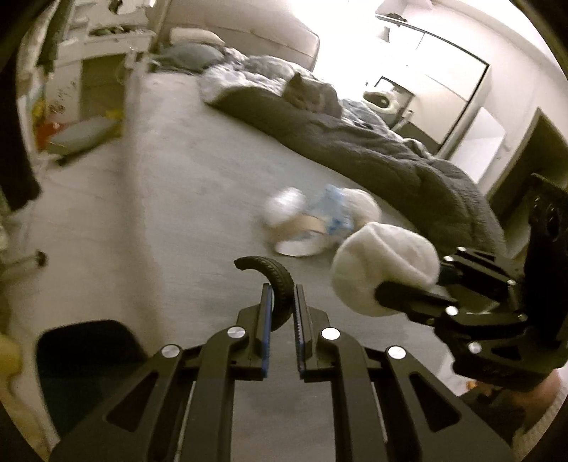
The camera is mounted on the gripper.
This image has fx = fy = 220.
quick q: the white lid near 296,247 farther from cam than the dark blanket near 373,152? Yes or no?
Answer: No
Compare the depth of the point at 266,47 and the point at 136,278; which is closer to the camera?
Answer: The point at 136,278
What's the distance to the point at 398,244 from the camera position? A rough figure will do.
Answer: Around 11 cm
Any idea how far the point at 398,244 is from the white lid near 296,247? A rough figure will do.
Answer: Around 14 cm
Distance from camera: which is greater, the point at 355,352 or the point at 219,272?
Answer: The point at 219,272
